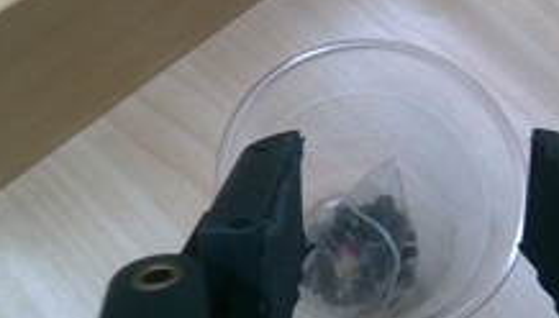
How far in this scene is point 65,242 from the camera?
220mm

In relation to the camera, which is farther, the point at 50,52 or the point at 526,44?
the point at 526,44

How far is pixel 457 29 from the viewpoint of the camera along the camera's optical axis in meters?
0.239

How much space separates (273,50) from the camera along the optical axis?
24.1 cm

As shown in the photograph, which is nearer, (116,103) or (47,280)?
(47,280)

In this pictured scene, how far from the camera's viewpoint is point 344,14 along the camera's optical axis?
9.65 inches

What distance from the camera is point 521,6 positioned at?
0.240 metres

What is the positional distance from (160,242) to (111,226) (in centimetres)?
1.9

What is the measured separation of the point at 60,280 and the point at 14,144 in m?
0.051

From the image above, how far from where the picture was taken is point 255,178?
0.089m

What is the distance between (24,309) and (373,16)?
0.177 m

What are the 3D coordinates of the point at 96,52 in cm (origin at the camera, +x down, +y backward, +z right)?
(-3.8, -20.6, -6.3)

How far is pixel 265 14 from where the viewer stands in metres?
0.248

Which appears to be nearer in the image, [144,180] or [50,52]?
[50,52]

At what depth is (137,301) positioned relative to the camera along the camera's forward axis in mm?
67

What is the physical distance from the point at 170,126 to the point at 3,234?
0.230 ft

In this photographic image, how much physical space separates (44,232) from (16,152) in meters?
0.031

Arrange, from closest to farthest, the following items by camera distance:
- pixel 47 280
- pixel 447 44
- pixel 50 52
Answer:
1. pixel 50 52
2. pixel 47 280
3. pixel 447 44

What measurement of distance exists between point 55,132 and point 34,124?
0.011 m

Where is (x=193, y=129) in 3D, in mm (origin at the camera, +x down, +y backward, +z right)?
(-12, -231, -33)

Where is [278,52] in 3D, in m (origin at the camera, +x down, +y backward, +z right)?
(-0.046, -0.241, 0.000)

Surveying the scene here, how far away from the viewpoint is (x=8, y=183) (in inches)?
9.01

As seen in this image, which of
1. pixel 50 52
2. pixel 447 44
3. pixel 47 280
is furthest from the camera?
pixel 447 44
